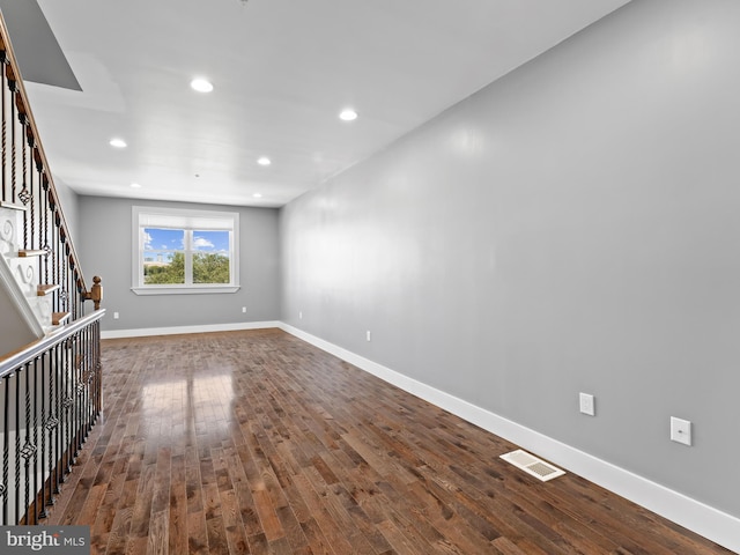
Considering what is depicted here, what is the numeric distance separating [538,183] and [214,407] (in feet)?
10.3

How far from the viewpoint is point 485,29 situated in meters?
2.22

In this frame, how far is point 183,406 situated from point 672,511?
3459 millimetres

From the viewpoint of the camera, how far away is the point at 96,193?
659 cm

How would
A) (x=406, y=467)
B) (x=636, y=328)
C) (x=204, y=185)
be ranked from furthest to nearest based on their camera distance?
(x=204, y=185), (x=406, y=467), (x=636, y=328)

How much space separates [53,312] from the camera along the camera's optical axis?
8.43ft

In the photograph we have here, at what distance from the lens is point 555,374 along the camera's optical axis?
7.91ft

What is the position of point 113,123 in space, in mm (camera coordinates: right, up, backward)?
(-2329, 1404, -3547)

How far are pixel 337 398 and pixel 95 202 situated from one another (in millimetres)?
5981

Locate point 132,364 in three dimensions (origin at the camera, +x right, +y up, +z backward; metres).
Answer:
(-3.05, -1.12, -5.00)

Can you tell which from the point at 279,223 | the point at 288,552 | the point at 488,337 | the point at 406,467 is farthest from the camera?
the point at 279,223

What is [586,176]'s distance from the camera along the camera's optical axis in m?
2.22

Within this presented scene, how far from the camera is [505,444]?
2654 millimetres

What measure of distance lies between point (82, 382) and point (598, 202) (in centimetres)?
355

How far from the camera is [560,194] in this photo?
7.79 ft

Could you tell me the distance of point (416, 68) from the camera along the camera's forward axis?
265 centimetres

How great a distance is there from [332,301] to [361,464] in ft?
10.9

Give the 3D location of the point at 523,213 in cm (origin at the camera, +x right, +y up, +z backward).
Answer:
(103, 43, -261)

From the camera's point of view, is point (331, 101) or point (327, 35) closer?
point (327, 35)

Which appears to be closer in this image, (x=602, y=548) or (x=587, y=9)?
(x=602, y=548)

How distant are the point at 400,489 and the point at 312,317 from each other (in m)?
4.40

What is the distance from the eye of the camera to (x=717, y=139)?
1707 millimetres

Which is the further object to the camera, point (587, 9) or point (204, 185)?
point (204, 185)
